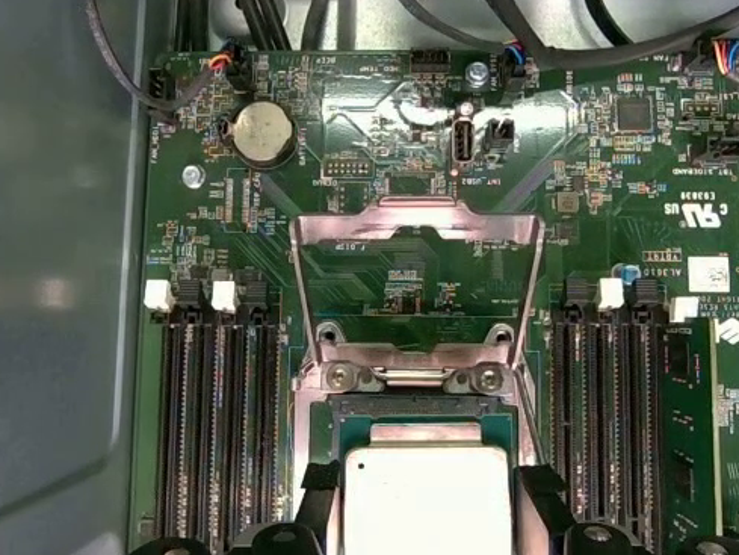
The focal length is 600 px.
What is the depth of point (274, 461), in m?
0.188
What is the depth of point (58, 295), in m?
0.155
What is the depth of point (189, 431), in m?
0.189
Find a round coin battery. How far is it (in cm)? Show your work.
Pixel: (266, 133)
Endpoints: (245, 109), (282, 164)
Size in pixels = √((282 − 245)² + (164 − 109)²) = 66 px
Physical size ≈ 2.2 cm
Distance from the camera = focal length × physical size / size in pixels = 600 × 2.2 / 66 = 20.0 cm
